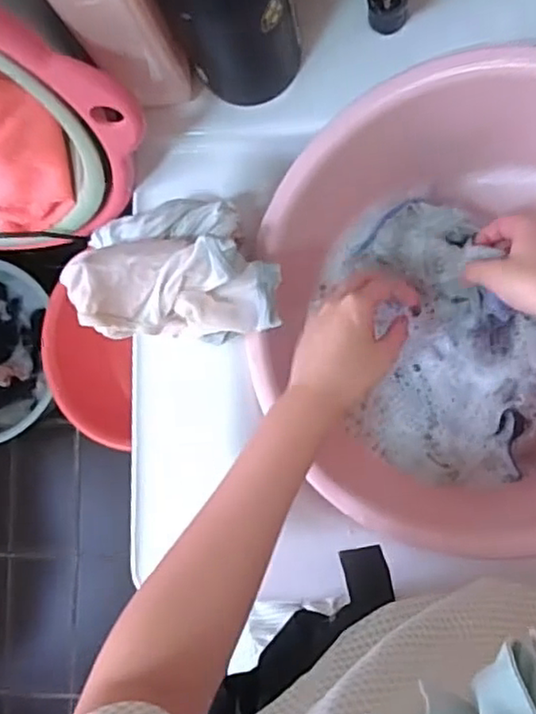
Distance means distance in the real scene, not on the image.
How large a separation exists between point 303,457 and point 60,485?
4.021ft

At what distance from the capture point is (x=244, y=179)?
54.7 centimetres

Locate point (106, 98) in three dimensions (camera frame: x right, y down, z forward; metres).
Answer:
(-0.104, -0.168, 0.438)

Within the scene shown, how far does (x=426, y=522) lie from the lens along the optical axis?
22.12 inches

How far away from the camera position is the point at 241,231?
548mm

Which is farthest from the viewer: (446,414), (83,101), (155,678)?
(446,414)

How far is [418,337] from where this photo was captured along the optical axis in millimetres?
545

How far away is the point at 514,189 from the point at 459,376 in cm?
16.8

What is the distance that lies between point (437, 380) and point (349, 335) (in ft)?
0.462

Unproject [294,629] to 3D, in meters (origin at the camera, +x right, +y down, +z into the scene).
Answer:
(0.018, 0.187, 0.422)

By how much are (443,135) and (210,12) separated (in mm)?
220

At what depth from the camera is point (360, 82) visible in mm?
530

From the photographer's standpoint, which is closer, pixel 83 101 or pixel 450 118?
pixel 83 101

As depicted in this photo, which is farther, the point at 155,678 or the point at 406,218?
the point at 406,218

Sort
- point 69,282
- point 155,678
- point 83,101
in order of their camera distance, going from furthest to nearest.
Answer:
point 69,282, point 83,101, point 155,678

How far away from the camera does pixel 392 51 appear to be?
520 mm

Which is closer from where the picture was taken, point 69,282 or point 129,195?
point 69,282

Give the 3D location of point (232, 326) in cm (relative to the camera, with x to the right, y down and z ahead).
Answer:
(-2.6, -2.3, 49.3)

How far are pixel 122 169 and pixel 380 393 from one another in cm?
27.5

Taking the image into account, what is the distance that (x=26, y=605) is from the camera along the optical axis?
1.467m

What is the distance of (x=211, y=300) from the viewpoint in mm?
484

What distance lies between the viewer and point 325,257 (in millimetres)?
570

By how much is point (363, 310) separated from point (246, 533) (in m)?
0.177
